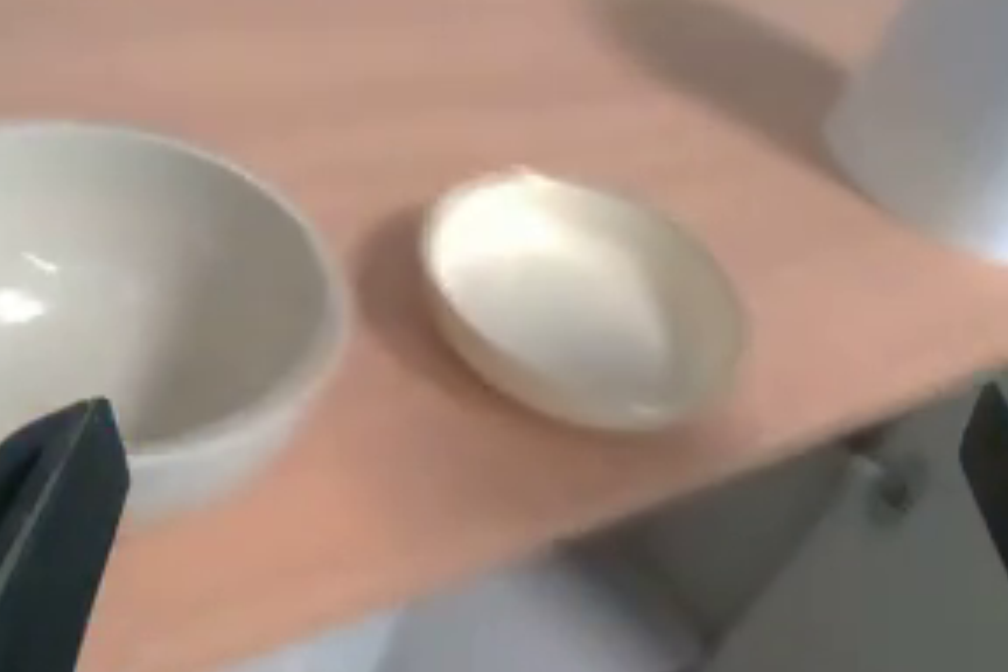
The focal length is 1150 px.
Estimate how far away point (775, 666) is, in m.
0.832
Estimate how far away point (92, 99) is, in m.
0.481
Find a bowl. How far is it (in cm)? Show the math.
Location: (582, 292)
Edges: (426, 264), (741, 348)
Apparent size = sqrt((741 - 426)**2 + (348 - 264)**2) = 326 px
True size ~ 13.6 cm
Distance from the camera = focal length * true size / apparent size = 1150 * 13.6 / 326 = 48.0 cm
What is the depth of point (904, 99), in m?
0.583
